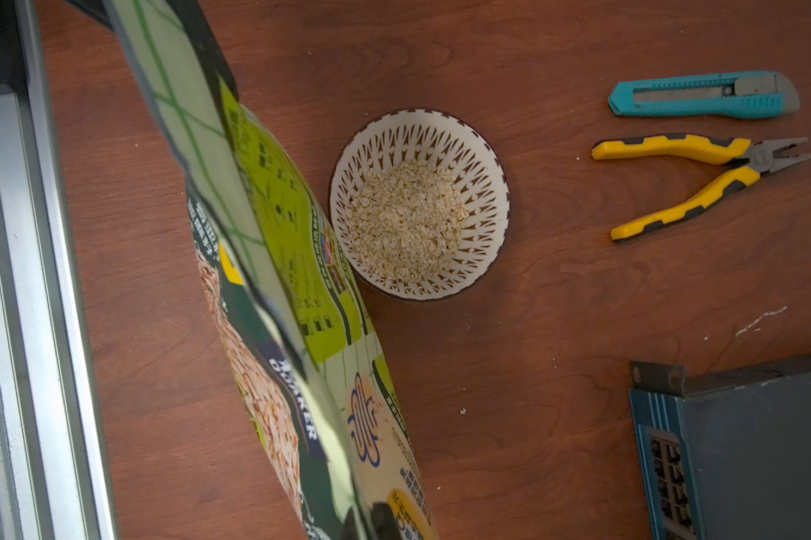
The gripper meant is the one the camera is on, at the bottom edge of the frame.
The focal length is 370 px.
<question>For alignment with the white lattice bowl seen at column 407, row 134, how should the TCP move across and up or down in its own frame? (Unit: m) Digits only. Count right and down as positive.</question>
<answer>[+0.021, -0.082]</answer>
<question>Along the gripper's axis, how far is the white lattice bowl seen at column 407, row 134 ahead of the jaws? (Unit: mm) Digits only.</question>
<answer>211</answer>
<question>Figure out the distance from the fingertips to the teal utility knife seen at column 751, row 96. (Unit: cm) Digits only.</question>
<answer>43.5</answer>
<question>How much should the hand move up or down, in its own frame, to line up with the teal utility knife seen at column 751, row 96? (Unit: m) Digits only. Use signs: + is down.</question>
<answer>-0.107</answer>
